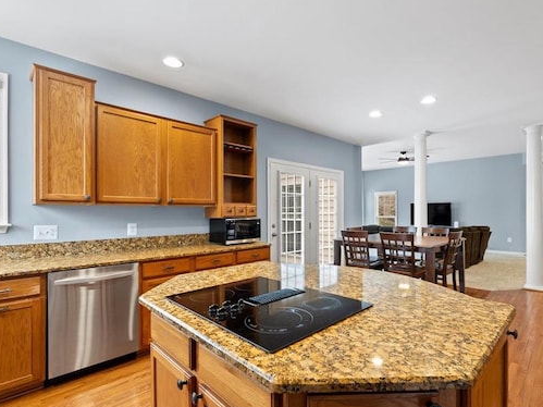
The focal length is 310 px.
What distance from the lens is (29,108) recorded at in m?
2.77

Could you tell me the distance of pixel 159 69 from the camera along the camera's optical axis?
3.07 m

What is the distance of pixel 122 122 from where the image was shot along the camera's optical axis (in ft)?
9.80

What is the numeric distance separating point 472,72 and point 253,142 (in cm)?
245

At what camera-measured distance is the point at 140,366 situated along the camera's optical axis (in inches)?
103

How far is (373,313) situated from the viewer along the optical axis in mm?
1115

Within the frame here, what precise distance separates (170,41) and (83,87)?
83cm

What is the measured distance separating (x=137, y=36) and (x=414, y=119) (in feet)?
11.8

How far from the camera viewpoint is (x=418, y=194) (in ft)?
17.0

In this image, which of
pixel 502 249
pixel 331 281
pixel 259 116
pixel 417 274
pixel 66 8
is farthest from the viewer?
pixel 502 249

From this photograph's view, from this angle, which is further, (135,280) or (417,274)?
(417,274)

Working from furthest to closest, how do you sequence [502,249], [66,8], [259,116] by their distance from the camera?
1. [502,249]
2. [259,116]
3. [66,8]

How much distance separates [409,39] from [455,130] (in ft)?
10.8

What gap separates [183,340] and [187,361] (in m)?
0.08

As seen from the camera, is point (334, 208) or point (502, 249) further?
point (502, 249)

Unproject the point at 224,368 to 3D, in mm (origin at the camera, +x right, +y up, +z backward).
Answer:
(-139, -505, -948)

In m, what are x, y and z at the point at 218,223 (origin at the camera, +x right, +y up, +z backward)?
(-0.60, -0.24, -3.67)

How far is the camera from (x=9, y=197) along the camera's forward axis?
2.66 m

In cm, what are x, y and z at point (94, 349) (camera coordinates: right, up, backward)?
(-134, -113, -248)

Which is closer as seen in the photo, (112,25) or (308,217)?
(112,25)

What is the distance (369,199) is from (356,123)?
6210 millimetres

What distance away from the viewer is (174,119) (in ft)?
11.7

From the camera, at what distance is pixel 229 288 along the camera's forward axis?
153 centimetres
